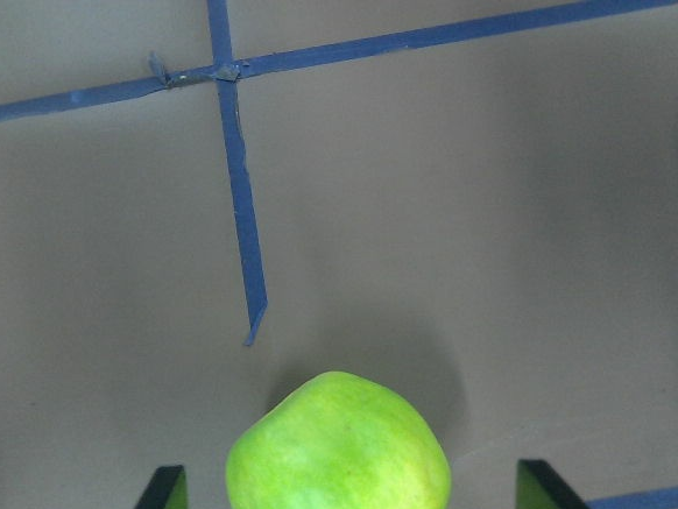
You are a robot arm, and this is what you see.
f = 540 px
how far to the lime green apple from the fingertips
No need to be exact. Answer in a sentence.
The lime green apple is 40 mm away.
